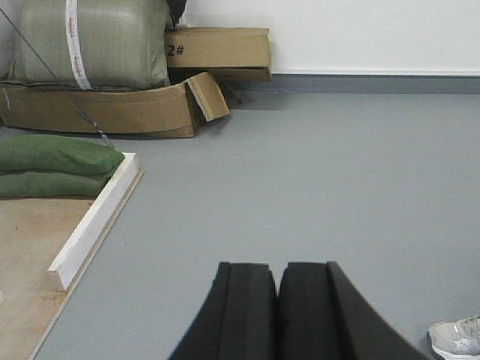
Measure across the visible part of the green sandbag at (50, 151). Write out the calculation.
Physical size: about 12.5 cm
Edges: (49, 169), (51, 135)
Size in the image = sqrt((51 - 49)^2 + (169 - 135)^2) = 34 px
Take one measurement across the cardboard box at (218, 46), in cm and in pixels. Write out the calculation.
Physical size: about 25.6 cm
Edges: (218, 28), (218, 79)
Size in the image = 79 - 28 = 51 px
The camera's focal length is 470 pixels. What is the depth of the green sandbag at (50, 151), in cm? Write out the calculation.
Depth = focal length * physical size / size in the image = 470 * 12.5 / 34 = 172.8 cm
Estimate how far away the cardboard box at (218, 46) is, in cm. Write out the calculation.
Depth = focal length * physical size / size in the image = 470 * 25.6 / 51 = 235.9 cm
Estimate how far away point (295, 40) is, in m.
2.426
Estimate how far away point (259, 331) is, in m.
0.100
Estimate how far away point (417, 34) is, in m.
2.362
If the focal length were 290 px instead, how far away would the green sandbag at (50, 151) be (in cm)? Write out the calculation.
Depth = focal length * physical size / size in the image = 290 * 12.5 / 34 = 106.6 cm
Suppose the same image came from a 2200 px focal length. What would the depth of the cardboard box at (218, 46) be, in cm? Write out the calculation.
Depth = focal length * physical size / size in the image = 2200 * 25.6 / 51 = 1104.3 cm
